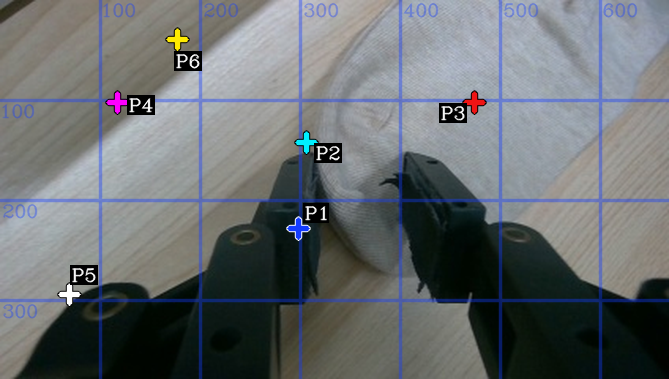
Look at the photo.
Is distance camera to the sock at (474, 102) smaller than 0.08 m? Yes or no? no
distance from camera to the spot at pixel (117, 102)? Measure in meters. 0.103 m
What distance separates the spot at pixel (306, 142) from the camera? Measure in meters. 0.107 m
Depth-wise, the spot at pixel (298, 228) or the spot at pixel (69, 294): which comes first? the spot at pixel (298, 228)
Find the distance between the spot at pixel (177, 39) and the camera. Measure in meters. 0.108 m
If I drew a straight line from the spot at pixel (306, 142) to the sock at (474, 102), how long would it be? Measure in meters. 0.053 m
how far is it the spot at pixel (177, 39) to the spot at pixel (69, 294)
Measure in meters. 0.083 m
